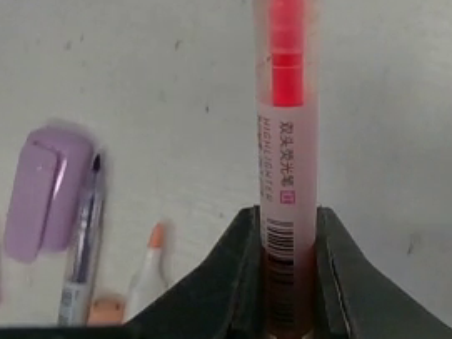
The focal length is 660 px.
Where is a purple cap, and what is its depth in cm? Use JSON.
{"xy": [55, 156], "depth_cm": 22.0}
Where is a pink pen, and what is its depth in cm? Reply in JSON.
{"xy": [282, 91], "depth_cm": 10.1}
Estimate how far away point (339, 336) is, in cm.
7.6
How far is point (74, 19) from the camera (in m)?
0.235
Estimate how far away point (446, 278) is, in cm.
19.9
